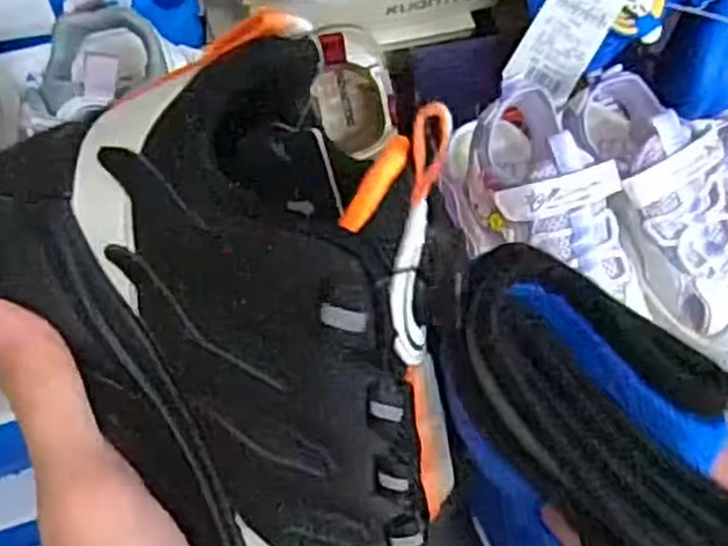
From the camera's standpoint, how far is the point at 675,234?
492 mm

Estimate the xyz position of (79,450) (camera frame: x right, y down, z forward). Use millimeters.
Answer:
(-73, 45, 220)

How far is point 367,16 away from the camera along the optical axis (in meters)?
0.617

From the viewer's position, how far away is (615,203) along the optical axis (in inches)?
20.37

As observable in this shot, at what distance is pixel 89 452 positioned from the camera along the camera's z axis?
221mm

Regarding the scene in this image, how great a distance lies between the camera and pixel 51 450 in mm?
218

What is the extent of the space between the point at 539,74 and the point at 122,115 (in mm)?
405

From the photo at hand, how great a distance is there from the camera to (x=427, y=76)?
602 mm

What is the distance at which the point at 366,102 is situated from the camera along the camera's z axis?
0.618 m

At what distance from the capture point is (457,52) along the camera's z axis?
60.2 cm

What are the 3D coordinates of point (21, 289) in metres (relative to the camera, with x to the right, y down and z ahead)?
(-0.096, 0.004, 0.236)

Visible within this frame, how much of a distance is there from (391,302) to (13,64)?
423 millimetres

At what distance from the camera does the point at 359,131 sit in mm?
624

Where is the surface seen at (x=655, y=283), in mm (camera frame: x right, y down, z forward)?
(174, 5, 509)
